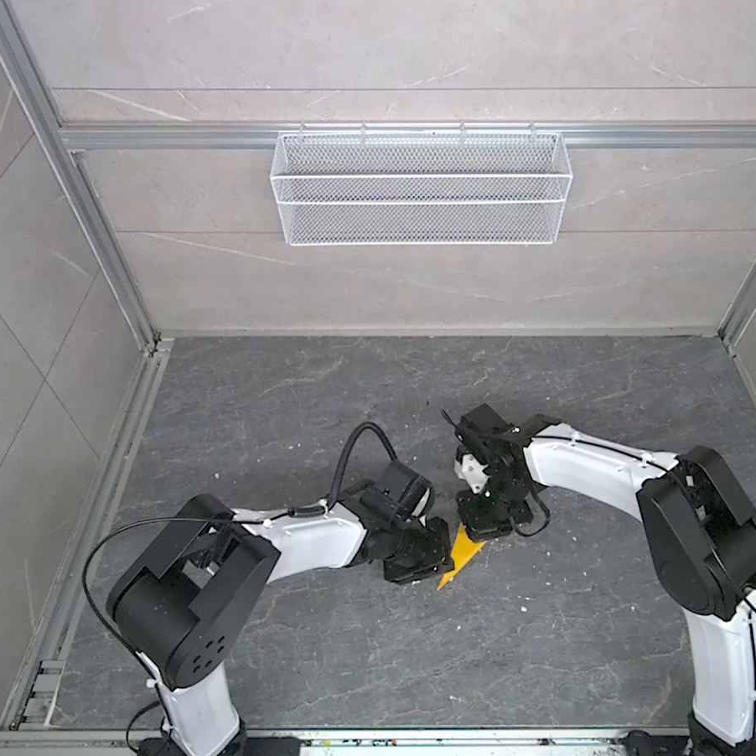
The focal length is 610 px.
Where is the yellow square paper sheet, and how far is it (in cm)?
(465, 549), 93.7 cm
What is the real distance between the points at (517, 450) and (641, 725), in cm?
40.5
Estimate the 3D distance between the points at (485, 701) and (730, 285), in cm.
89.7
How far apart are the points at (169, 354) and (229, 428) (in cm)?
24.1
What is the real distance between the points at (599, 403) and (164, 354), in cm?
85.5
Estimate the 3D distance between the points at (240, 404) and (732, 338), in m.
1.002
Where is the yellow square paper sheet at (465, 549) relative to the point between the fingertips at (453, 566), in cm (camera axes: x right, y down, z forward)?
2.1, -1.7, 2.9
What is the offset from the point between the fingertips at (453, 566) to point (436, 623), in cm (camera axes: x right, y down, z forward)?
-2.6, 7.1, -3.8
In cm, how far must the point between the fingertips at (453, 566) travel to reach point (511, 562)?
9.2
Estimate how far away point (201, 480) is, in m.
1.020
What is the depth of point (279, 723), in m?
0.789
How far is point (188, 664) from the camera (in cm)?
47.0
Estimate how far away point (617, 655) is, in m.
0.843
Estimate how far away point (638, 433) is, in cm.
108.3
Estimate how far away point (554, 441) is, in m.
0.694
